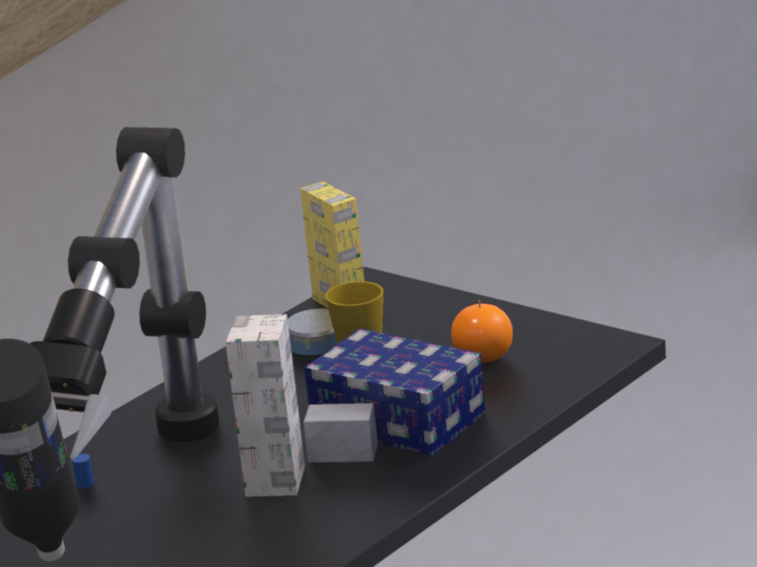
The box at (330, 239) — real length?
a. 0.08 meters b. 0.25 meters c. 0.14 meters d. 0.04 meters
c.

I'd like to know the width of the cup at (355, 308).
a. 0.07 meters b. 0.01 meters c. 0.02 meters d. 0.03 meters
a.

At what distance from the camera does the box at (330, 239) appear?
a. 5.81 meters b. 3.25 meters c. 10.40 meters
b.

